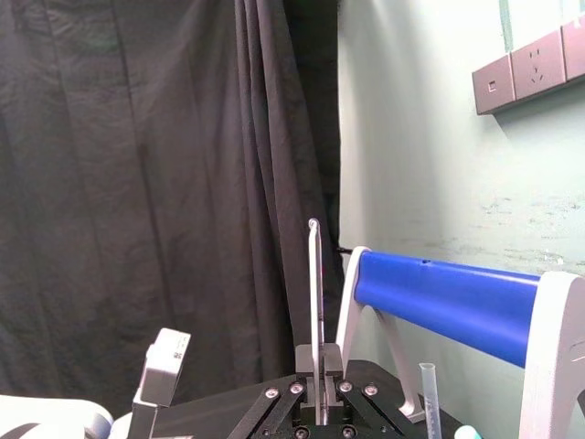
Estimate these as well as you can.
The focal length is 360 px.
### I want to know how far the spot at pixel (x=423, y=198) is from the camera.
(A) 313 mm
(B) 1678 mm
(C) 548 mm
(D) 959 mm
D

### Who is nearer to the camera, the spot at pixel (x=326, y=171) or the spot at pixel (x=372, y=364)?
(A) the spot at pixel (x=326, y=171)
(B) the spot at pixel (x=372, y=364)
B

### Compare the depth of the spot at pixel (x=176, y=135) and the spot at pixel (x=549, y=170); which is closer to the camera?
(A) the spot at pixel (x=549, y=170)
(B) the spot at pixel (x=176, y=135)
A

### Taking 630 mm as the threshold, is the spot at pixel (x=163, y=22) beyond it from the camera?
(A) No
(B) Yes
B

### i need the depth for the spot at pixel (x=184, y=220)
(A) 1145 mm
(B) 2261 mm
A

